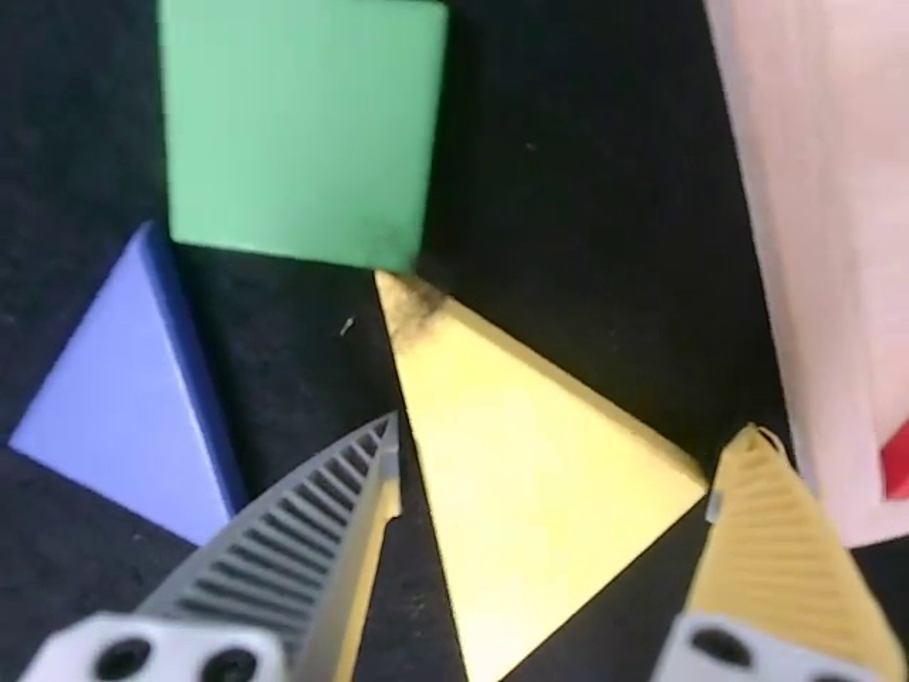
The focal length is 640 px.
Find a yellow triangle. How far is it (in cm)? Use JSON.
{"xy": [550, 486], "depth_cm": 11.4}
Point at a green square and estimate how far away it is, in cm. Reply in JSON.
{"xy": [301, 103], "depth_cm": 8.2}
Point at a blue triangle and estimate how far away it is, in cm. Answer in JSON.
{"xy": [124, 418], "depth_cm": 10.3}
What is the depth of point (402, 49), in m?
0.080
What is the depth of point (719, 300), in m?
0.104
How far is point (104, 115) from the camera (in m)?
0.090
